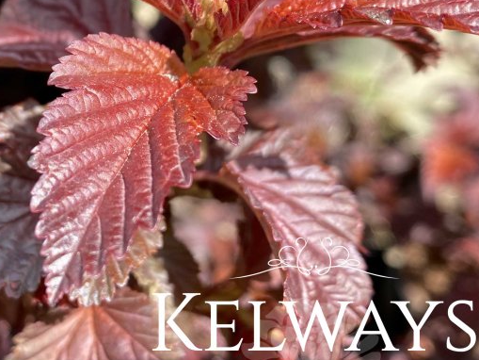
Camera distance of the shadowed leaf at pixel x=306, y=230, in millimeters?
257 mm.
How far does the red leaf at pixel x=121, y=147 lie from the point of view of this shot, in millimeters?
235 mm.
